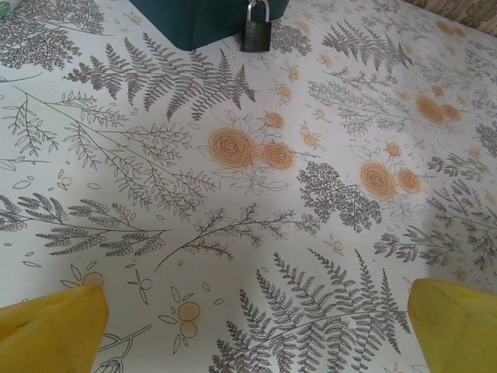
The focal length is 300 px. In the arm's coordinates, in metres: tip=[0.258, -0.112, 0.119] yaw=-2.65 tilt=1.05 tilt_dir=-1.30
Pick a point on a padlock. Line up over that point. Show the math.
Padlock: at (256, 34)
Going straight down, the gripper lands at: (193, 333)
Offset right in the image: about 0.033 m
Offset up in the image: about 0.271 m
Image right, in the arm's axes = (cos(yaw), sin(yaw)) = (cos(-2.65), sin(-2.65)) = (-0.882, -0.472)
Image up, in the arm's axes = (-sin(yaw), cos(yaw)) = (0.472, -0.882)
Move = offset right * image right + offset up * image up = 0.033 * (-0.882, -0.472) + 0.271 * (0.472, -0.882) = (0.099, -0.255) m
Target = tip + move = (0.258, -0.112) + (0.099, -0.255) = (0.357, -0.367) m
Length of the move = sqrt(0.099^2 + (-0.255)^2) = 0.274 m
Already lined up (within 0.02 m)? 0.274 >= 0.02, so no
